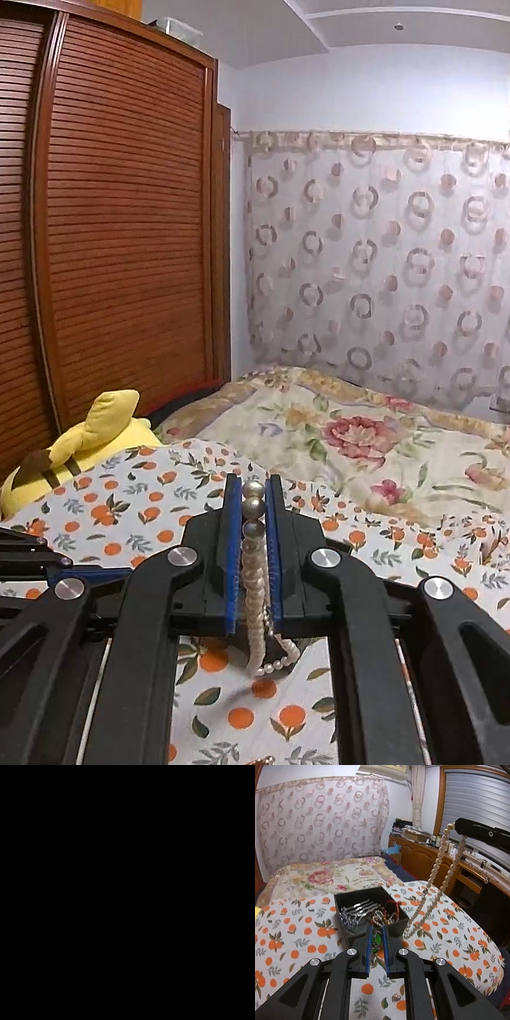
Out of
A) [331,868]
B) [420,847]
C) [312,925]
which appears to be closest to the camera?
[312,925]

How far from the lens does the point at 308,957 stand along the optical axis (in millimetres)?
181

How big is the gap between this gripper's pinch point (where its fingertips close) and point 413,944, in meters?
0.161

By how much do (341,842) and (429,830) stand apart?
155.5 cm

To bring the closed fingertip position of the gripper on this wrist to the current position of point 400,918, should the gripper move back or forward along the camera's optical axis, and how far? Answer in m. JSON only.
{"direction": "forward", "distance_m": 0.133}

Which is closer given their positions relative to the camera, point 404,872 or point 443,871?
point 404,872

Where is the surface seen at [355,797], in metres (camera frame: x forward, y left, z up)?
(1.514, 0.428, 1.601)

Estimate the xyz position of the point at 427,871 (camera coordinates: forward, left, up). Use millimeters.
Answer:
(1611, -631, 299)

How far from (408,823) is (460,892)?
1503 mm

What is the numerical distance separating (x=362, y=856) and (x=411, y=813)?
1.371 meters

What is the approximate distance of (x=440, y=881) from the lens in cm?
144.2

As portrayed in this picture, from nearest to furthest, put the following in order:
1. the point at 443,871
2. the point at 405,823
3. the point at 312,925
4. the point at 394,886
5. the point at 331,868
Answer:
the point at 312,925 < the point at 394,886 < the point at 331,868 < the point at 443,871 < the point at 405,823

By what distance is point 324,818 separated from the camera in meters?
1.503

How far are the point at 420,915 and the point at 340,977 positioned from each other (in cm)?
31.4

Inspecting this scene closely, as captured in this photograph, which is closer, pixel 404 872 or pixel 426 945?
pixel 426 945

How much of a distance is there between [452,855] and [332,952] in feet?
5.208

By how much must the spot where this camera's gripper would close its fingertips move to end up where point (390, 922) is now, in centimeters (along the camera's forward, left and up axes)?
(14.3, -2.3, -2.7)

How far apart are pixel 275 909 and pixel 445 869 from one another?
1.582 meters

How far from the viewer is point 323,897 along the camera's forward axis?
34.0 cm

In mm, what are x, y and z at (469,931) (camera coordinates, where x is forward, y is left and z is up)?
(292, -275, -118)

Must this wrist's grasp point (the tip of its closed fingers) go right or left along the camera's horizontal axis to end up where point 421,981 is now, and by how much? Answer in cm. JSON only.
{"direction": "right", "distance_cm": 2.7}

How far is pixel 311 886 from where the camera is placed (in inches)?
33.67

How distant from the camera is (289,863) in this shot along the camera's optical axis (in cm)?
156.0

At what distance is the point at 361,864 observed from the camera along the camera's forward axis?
1.319 meters

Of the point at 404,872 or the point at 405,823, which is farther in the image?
the point at 405,823

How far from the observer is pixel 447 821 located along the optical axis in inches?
60.42

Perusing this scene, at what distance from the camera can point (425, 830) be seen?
1909mm
